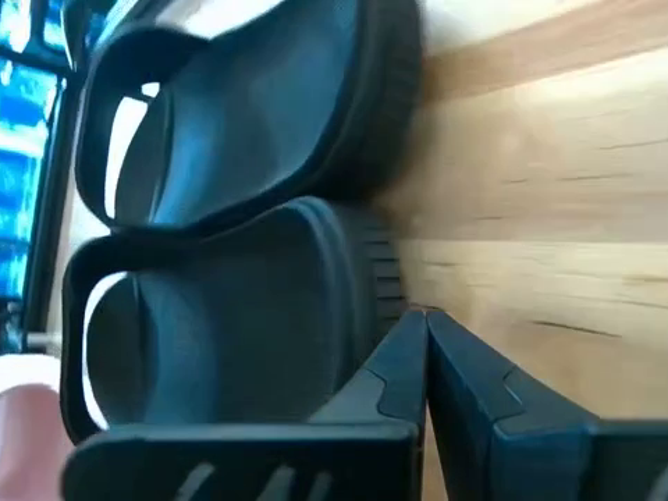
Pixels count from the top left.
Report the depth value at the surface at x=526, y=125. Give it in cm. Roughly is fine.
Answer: 11 cm, roughly.
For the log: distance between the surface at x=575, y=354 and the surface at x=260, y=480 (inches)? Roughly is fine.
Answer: It comes to 3 in.
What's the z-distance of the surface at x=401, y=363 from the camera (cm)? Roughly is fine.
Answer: Approximately 7 cm.
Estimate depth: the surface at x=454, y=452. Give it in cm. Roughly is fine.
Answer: That's 8 cm.
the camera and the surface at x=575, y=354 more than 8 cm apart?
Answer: yes
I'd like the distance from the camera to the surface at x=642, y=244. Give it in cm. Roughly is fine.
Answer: Close to 9 cm.
